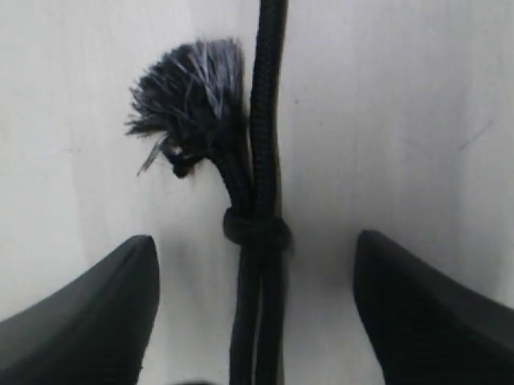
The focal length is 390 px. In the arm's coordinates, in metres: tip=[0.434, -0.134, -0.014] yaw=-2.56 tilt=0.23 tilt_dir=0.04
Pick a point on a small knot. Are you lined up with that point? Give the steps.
Small knot: at (255, 228)
Where the gripper would land: (265, 268)
Gap right in the image ≈ -0.003 m
Gap up in the image ≈ 0.014 m
Image right, in the arm's axes = (cos(yaw), sin(yaw)) = (cos(-2.56), sin(-2.56)) = (-0.836, -0.549)
Image up, in the arm's axes = (-sin(yaw), cos(yaw)) = (0.549, -0.836)
Move = gap right × image right + gap up × image up = -0.003 × (-0.836, -0.549) + 0.014 × (0.549, -0.836) = (0.010, -0.010) m
Goal = tip + move = (0.434, -0.134) + (0.010, -0.010) = (0.444, -0.144) m
Length of the move = √(0.010² + (-0.010)²) = 0.014 m
Lined up (within 0.02 m)? 0.014 < 0.02, so yes
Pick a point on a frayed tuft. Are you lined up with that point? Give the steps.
Frayed tuft: at (189, 95)
Where the gripper would land: (265, 268)
Gap right in the image ≈ -0.022 m
Gap up in the image ≈ 0.054 m
Image right, in the arm's axes = (cos(yaw), sin(yaw)) = (cos(-2.56), sin(-2.56)) = (-0.836, -0.549)
Image up, in the arm's axes = (-sin(yaw), cos(yaw)) = (0.549, -0.836)
Move = gap right × image right + gap up × image up = -0.022 × (-0.836, -0.549) + 0.054 × (0.549, -0.836) = (0.048, -0.033) m
Goal = tip + move = (0.434, -0.134) + (0.048, -0.033) = (0.482, -0.167) m
Length of the move = √(0.048² + (-0.033)²) = 0.058 m
Lined up (within 0.02 m)? 0.058 ≥ 0.02, so no
